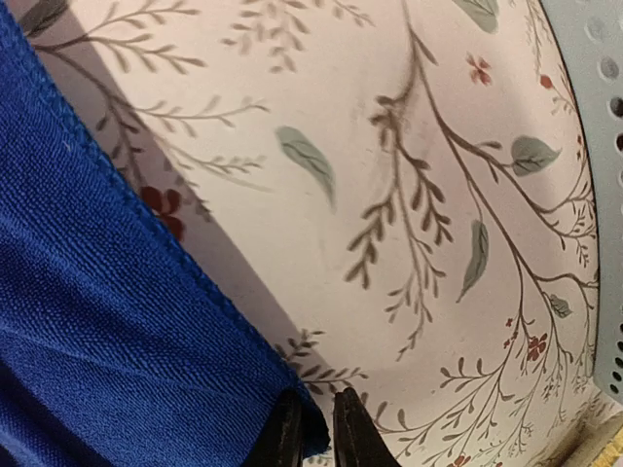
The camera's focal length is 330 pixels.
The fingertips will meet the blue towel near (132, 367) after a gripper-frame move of 4.9 cm left, 2.3 cm up and 1.1 cm back.
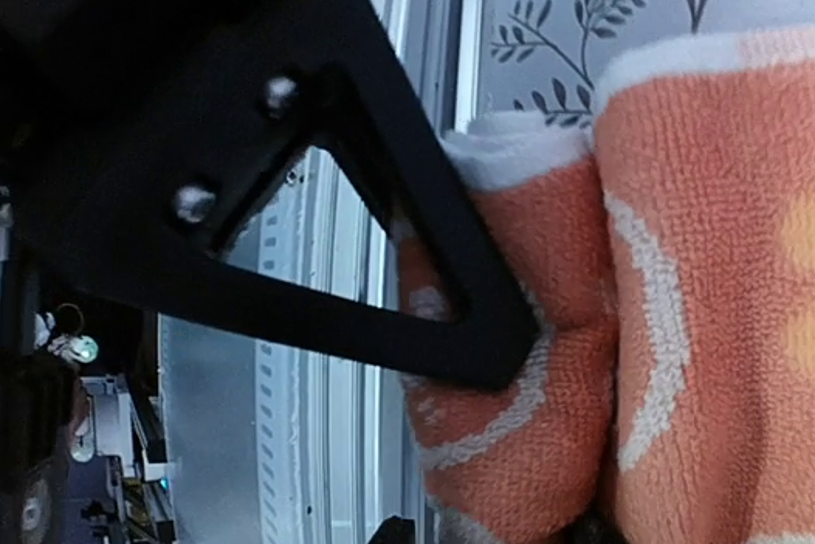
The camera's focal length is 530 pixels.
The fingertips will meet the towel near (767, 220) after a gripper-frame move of 4.0 cm right, 6.3 cm up and 0.4 cm forward.
